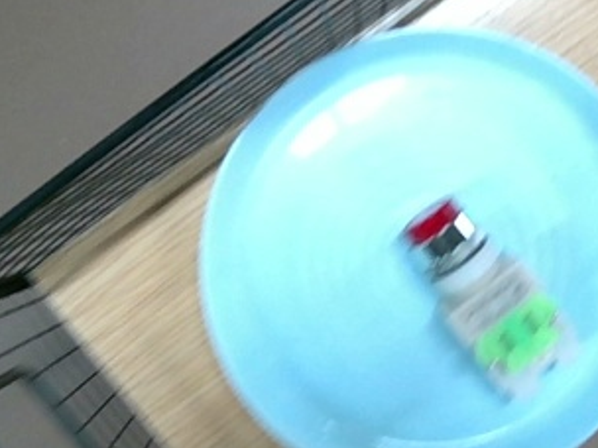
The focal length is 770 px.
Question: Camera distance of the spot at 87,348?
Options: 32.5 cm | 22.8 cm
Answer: 32.5 cm

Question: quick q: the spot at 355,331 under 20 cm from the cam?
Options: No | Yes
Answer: No

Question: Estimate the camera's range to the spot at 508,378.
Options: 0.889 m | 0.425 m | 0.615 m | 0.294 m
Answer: 0.294 m

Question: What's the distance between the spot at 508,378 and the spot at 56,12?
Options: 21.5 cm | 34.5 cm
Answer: 34.5 cm

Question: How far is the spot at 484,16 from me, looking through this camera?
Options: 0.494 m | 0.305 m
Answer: 0.305 m

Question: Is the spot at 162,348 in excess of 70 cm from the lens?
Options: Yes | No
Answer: No

